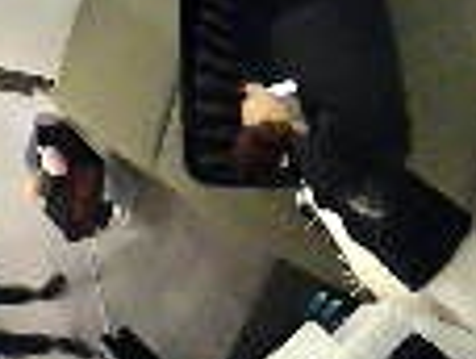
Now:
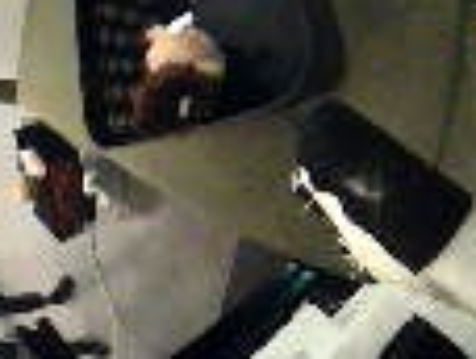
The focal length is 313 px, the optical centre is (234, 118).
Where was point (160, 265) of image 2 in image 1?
[162, 274]
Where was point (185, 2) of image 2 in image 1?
[269, 57]
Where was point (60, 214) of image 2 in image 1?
[76, 217]
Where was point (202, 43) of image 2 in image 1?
[292, 106]
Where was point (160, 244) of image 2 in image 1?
[165, 255]
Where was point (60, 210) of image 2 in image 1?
[77, 213]
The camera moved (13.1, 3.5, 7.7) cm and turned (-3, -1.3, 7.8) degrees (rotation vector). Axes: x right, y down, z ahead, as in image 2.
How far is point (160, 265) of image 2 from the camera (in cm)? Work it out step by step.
In image 1: (162, 274)
Lens distortion: too large to triangulate
Depth by eye: about 121.7 cm
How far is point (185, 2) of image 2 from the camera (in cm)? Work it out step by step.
In image 1: (269, 57)
Lens distortion: too large to triangulate
Depth by eye: about 46.2 cm
